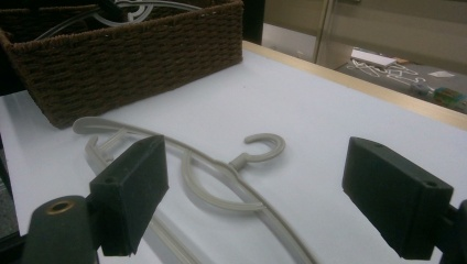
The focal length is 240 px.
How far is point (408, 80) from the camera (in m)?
1.751
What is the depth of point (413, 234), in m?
0.068
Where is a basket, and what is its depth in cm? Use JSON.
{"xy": [137, 61], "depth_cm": 37.6}
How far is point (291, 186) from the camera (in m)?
0.267
